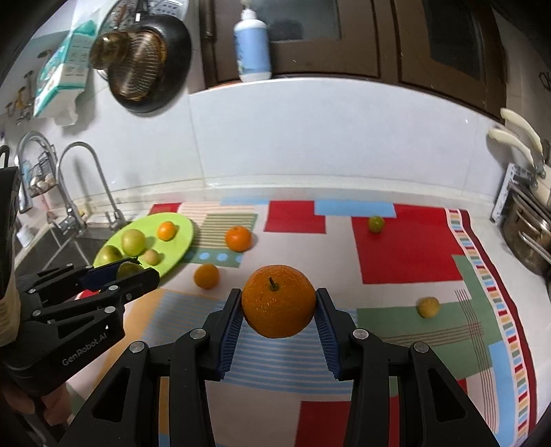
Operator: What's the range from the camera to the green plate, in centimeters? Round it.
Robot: 32
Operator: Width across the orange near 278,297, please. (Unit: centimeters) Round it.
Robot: 4
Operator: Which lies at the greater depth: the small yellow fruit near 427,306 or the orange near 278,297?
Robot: small yellow fruit
